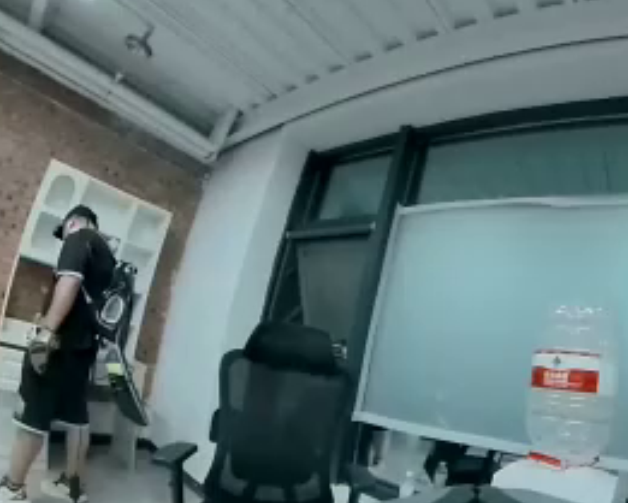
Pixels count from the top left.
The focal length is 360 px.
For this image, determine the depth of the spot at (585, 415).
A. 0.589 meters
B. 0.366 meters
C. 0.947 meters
A
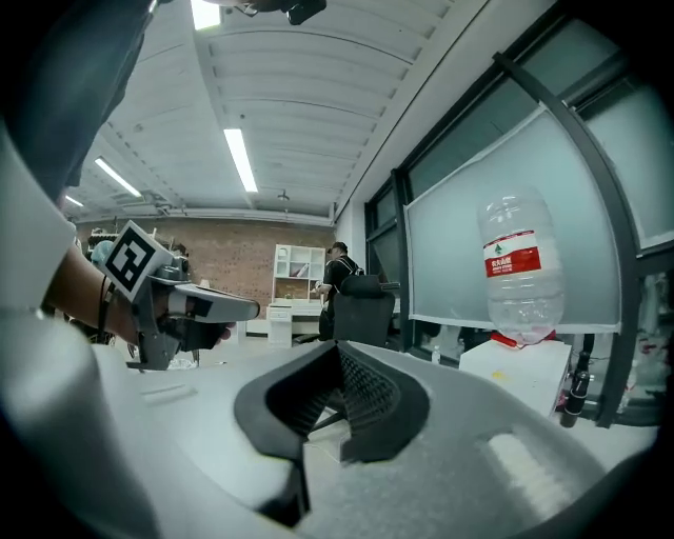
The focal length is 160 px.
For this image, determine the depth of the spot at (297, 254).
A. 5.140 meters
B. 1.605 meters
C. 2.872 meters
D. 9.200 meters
C
